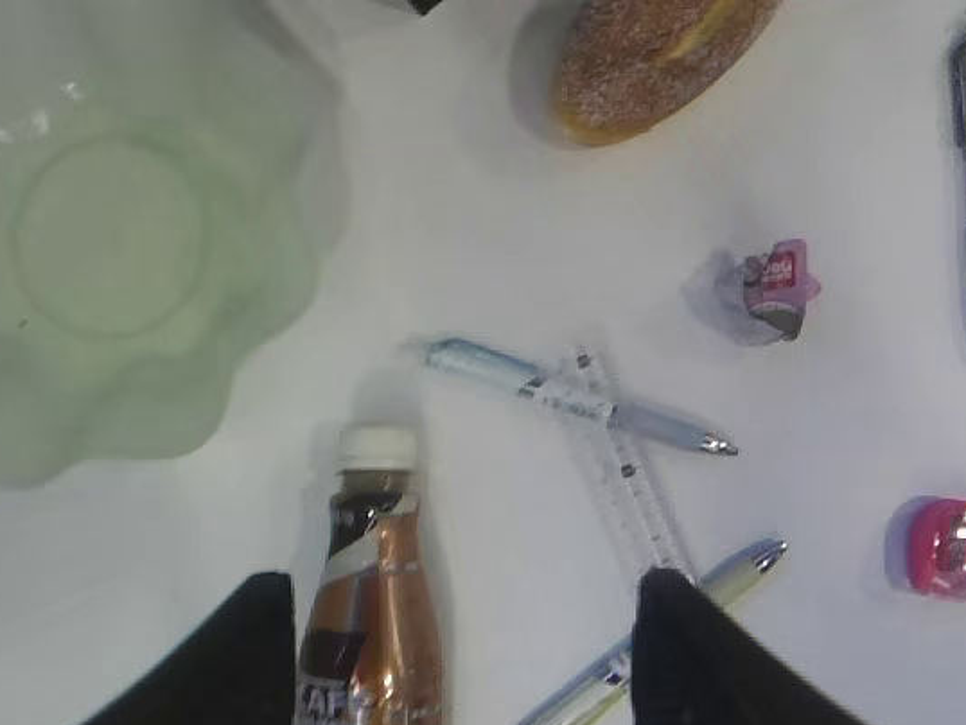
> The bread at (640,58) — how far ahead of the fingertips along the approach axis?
264 mm
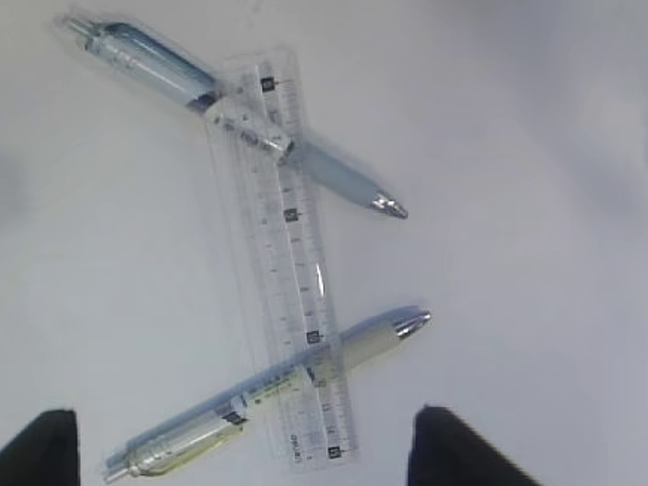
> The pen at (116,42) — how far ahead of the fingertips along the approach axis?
181 mm
